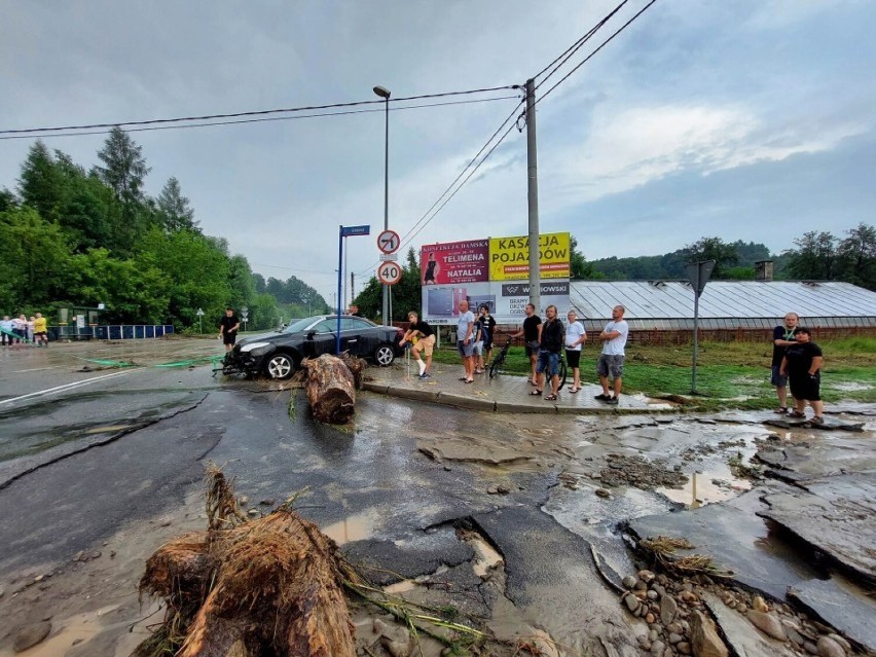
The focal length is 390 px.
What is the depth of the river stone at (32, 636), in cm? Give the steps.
Opposite edges: (12, 645), (52, 625)
Physical size ≈ 21.7 cm
Size in pixels = √((52 − 12)² + (645 − 625)²) = 45 px
Depth = focal length × physical size ÷ size in pixels = 390 × 21.7 ÷ 45 = 188.1 cm
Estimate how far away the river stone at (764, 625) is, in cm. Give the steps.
Opposite edges: (747, 610), (787, 638)
Physical size ≈ 24.6 cm
Size in pixels = √((787 − 747)² + (638 − 610)²) = 49 px
Depth = focal length × physical size ÷ size in pixels = 390 × 24.6 ÷ 49 = 195.8 cm
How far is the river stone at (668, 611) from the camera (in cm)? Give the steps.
Opposite edges: (668, 594), (668, 625)
Physical size ≈ 16.6 cm
Size in pixels = 625 − 594 = 31 px
Depth = focal length × physical size ÷ size in pixels = 390 × 16.6 ÷ 31 = 208.8 cm
